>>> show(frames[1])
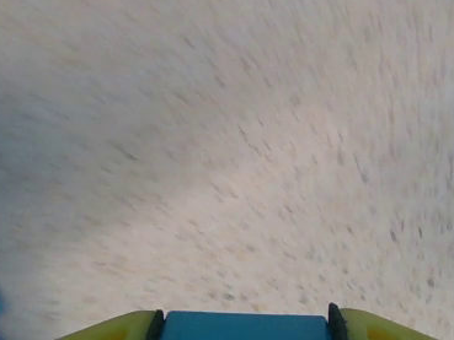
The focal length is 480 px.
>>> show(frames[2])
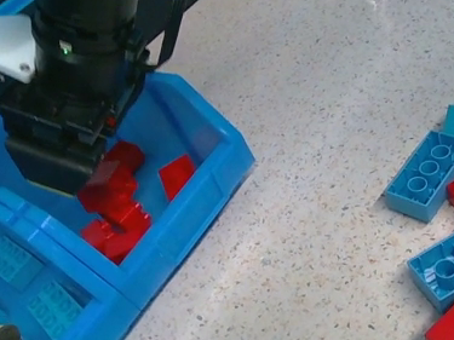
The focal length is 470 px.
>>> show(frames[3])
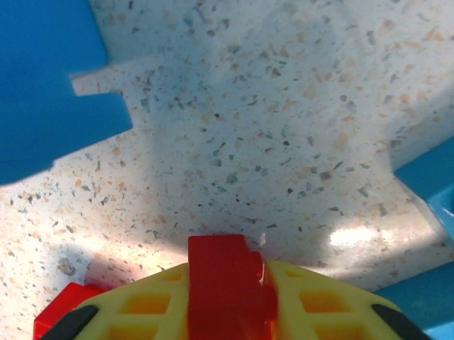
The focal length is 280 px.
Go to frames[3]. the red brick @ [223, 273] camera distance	8 centimetres.
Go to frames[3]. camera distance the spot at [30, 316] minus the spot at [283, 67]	6 centimetres.
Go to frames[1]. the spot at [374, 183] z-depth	28 centimetres.
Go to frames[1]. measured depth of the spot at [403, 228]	27 centimetres.
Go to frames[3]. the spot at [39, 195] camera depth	11 centimetres.
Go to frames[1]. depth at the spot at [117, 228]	26 centimetres.
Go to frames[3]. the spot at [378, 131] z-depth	8 centimetres.
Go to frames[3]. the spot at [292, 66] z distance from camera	8 centimetres.
